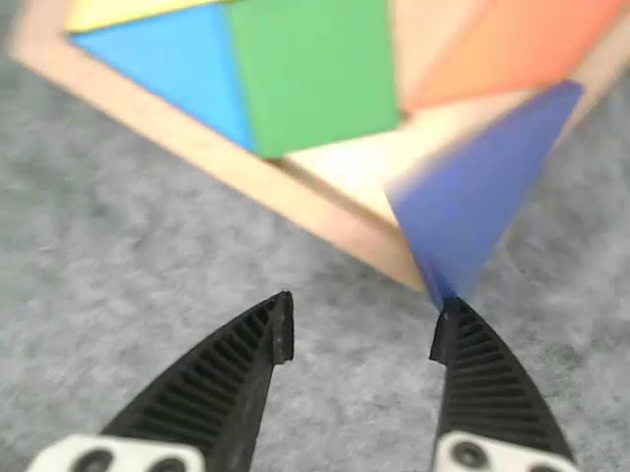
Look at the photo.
**How far is point (56, 359) from me, looking through this camera?
a) 150 mm
b) 313 mm**
a)

**Estimate the distance between the camera and point (76, 418).
a) 463 mm
b) 159 mm
c) 93 mm
d) 272 mm**
b)

**I need the actual distance from point (76, 418) to point (350, 235), not the on-screen one.
a) 70 mm
b) 120 mm**
b)

**how far is point (376, 318) from point (54, 238) in real life
a) 157 mm
b) 101 mm
c) 378 mm
d) 244 mm**
b)

**What is the depth value of point (51, 425)?
a) 273 mm
b) 161 mm
c) 464 mm**
b)

